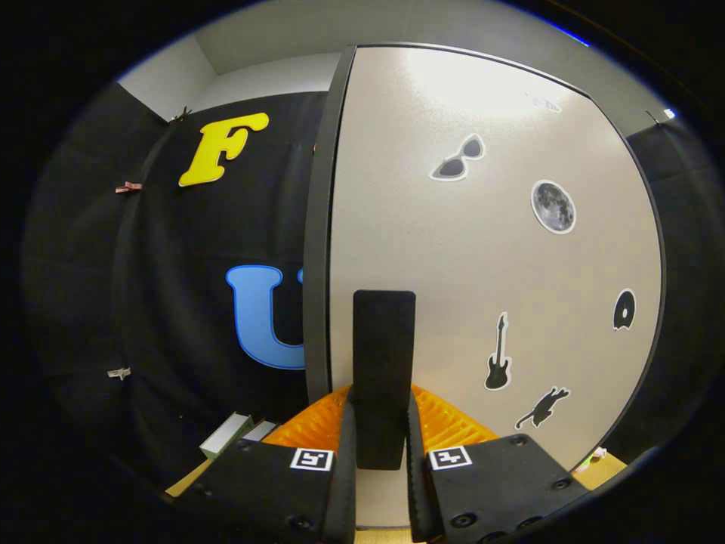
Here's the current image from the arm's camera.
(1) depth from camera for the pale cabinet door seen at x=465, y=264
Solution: 137 millimeters
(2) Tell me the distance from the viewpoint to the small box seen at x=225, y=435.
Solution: 260 millimeters
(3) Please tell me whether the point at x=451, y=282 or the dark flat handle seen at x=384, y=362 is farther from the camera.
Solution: The point at x=451, y=282
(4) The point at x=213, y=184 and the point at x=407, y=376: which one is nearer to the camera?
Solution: The point at x=407, y=376
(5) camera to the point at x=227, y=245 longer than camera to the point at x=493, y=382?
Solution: Yes
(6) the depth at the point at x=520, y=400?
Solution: 126 millimeters
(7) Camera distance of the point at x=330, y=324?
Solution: 143 millimeters
